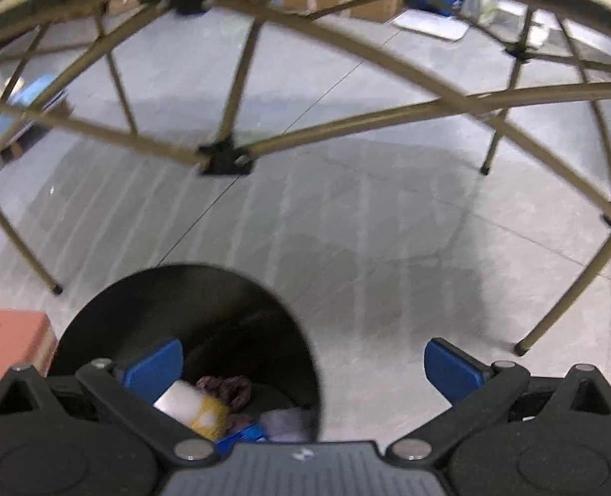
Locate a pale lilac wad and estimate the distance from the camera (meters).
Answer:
[288, 419], 0.383 meters

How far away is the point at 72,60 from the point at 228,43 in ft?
2.776

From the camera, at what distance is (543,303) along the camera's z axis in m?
0.556

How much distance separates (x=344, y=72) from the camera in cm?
105.8

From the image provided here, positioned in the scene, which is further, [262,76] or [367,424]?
[262,76]

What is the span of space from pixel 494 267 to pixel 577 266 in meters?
0.206

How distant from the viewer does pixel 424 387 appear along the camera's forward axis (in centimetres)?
48.6

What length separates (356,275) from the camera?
0.607 metres

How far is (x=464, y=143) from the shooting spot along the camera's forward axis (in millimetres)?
826

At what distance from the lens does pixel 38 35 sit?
42.4 cm

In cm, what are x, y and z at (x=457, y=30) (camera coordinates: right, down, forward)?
(66.5, -95.8, 132.4)

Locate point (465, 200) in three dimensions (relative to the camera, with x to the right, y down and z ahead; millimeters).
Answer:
(328, -97, 707)

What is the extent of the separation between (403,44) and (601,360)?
1.239 m

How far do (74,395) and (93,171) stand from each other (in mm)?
901

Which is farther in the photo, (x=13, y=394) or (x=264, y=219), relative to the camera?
(x=264, y=219)

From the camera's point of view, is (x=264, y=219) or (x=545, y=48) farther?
(x=545, y=48)

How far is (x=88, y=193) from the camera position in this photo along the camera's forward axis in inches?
29.75

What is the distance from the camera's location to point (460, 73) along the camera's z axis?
1.081 m
